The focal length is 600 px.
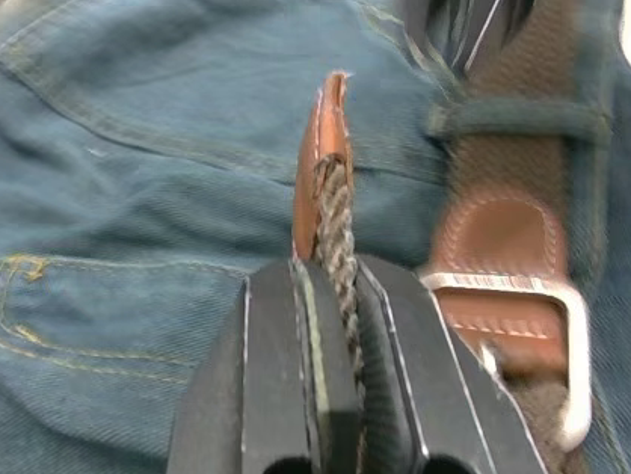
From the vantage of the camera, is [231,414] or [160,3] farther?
[160,3]

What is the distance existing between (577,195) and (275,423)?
0.430 feet

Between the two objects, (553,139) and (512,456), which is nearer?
(512,456)

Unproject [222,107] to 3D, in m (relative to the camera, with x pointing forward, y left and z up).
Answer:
(0.229, 0.036, 0.049)

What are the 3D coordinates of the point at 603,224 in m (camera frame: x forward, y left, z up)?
(0.163, -0.076, 0.003)

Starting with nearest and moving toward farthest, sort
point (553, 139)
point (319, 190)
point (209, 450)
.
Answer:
point (209, 450)
point (319, 190)
point (553, 139)

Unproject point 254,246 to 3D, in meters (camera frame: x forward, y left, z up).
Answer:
(0.169, 0.018, -0.003)

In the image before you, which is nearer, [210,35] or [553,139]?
[553,139]

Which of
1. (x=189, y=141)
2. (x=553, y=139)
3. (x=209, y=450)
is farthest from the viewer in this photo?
(x=189, y=141)

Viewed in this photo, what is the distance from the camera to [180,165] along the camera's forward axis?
197 mm

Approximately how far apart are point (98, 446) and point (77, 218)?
0.321 feet

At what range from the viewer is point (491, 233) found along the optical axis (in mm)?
140

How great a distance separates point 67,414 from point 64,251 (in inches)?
2.81

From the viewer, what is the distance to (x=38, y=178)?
0.659 ft

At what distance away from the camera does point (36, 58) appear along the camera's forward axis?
8.80 inches

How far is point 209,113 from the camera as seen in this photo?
22.7 cm

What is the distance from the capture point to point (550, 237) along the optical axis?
13.9cm

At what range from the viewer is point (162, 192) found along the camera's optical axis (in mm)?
193

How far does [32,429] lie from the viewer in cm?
11.5

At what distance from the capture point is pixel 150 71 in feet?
0.776

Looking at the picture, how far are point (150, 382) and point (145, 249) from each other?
6.0cm

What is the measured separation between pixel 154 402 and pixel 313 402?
0.218 feet

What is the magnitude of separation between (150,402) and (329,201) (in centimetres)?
5.9
